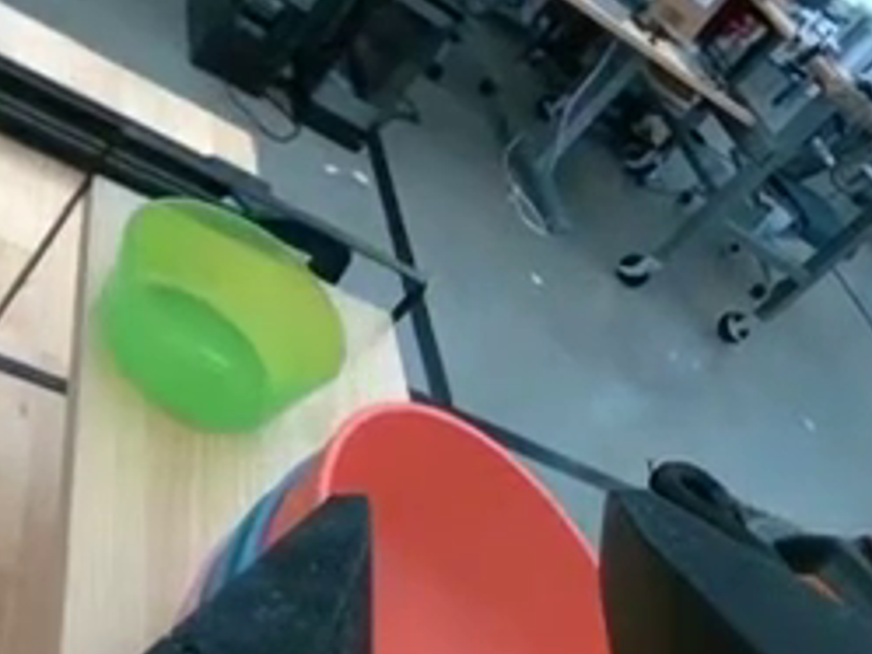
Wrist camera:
Input: Mirror this picture across its horizontal midline: is the green bowl at pixel (215, 316) now left or right of centre?
Output: left
Input: Which way should I slide the picture under the crop box to centre the green bowl at pixel (215, 316), right or left?
Output: right
